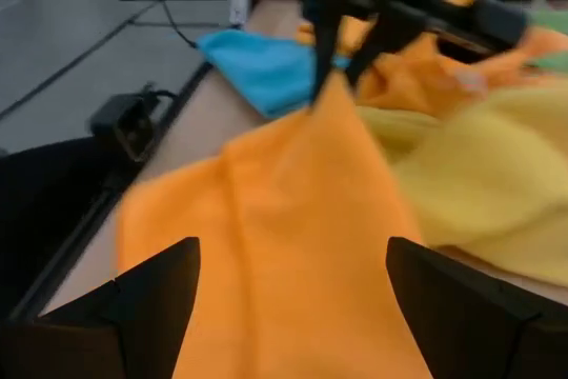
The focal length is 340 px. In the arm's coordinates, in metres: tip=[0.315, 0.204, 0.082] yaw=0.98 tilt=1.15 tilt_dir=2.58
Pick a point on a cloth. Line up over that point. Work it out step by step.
Cloth: pixel (280, 242)
Where the gripper would land: (301, 353)
Error right in the picture ~ -0.008 m
Error up in the picture ~ 0.063 m
Picture right, in the arm's axes = (cos(yaw), sin(yaw)) = (cos(0.98), sin(0.98)) = (0.557, 0.830)
Picture up, in the arm's axes = (-sin(yaw), cos(yaw)) = (-0.830, 0.557)
Move = error right * picture right + error up * picture up = -0.008 * (0.557, 0.830) + 0.063 * (-0.830, 0.557) = (-0.057, 0.028) m
Target = tip + move = (0.315, 0.204) + (-0.057, 0.028) = (0.258, 0.232) m
Length of the move = sqrt((-0.057)**2 + 0.028**2) = 0.064 m
Lined up to begin with (within 0.02 m)? 0.064 >= 0.02, so no
